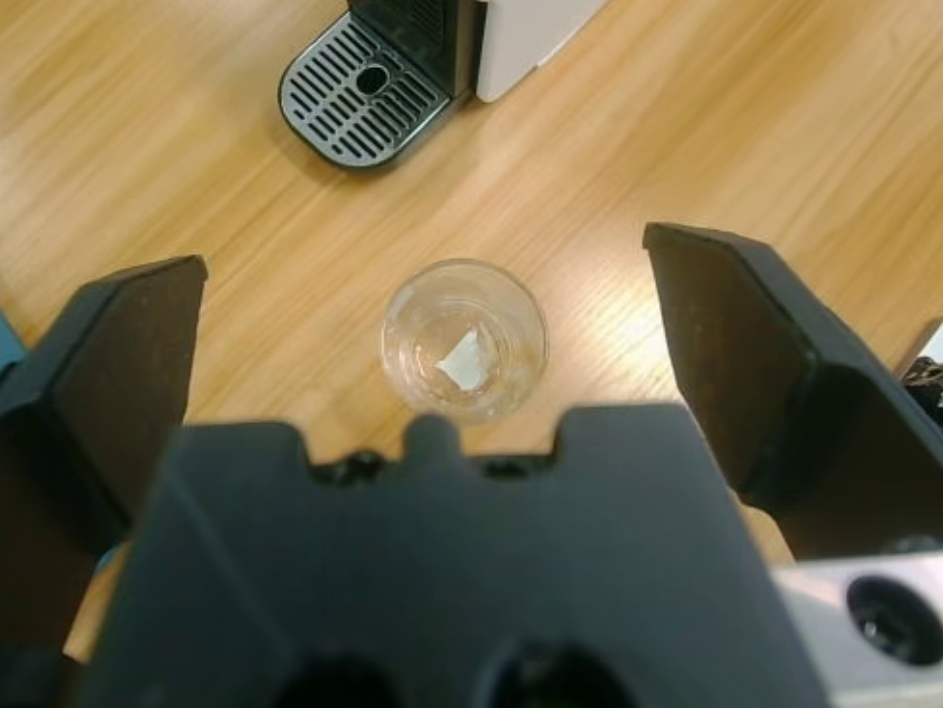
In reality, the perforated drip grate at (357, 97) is 8.3 centimeters wide.
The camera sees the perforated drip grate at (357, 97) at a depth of 32.6 centimeters.
